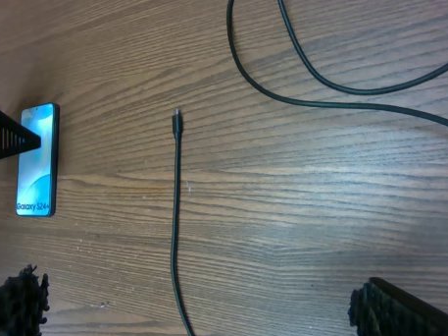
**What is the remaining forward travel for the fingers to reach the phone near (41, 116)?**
around 369 millimetres

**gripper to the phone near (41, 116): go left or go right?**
left

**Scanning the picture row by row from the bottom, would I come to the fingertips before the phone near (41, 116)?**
yes

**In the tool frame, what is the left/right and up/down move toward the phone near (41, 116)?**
left by 238 millimetres; down by 39 millimetres

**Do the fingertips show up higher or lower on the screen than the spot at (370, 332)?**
higher

